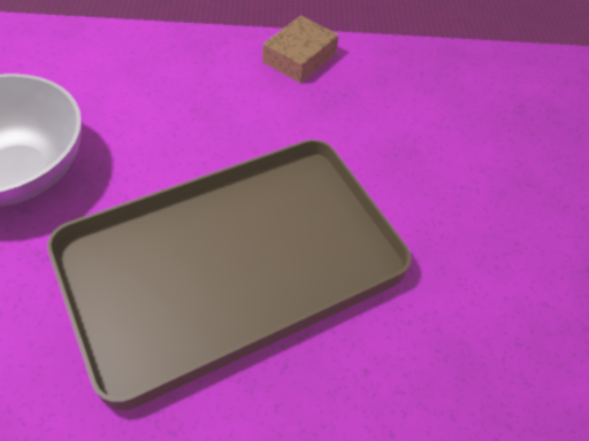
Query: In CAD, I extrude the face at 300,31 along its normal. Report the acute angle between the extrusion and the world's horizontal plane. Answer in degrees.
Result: 90
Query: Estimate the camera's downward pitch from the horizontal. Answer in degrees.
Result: 54
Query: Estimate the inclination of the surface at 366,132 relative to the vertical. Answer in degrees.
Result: 90
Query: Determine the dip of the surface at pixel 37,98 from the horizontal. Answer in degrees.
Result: 67
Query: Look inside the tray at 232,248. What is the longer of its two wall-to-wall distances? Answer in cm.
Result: 23.1
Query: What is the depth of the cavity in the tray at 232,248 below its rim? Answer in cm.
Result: 1.5
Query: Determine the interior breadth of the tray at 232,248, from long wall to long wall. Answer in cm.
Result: 14.0
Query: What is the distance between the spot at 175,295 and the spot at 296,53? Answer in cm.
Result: 26.6
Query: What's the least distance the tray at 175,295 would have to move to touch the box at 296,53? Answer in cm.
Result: 9.0
